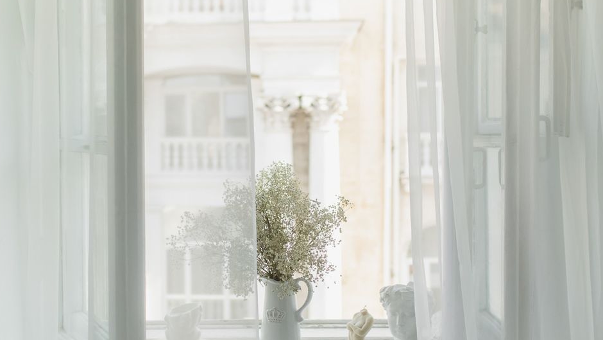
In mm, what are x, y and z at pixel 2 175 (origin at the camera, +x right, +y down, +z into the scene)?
(-537, 10, 1000)

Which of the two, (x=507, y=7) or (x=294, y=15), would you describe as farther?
(x=294, y=15)

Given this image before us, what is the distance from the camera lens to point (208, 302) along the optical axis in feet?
3.21

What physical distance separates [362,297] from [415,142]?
11.7 ft

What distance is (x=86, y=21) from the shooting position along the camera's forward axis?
1006 mm

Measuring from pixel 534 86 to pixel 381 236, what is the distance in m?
3.47

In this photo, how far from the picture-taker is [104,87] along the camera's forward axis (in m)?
1.01

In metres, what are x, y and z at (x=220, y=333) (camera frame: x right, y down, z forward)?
(-0.14, 0.29, 0.98)

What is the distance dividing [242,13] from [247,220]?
1.17ft

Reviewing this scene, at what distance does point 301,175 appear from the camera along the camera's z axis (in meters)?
4.36

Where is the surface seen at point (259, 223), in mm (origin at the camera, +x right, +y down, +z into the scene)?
(-87, 112, 1173)

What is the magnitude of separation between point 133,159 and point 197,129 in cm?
13

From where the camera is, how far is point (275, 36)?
12.1 feet

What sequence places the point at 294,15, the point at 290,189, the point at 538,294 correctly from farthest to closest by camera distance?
the point at 294,15 > the point at 290,189 > the point at 538,294

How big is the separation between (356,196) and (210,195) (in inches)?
137

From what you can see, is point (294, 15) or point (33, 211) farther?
point (294, 15)

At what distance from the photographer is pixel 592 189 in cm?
97

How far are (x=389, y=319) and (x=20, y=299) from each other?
0.74 meters

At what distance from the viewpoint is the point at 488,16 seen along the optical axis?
1000 mm

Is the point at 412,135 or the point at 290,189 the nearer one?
the point at 412,135

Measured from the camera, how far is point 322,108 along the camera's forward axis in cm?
383

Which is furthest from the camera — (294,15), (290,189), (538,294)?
(294,15)

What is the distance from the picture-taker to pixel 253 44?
3726 mm
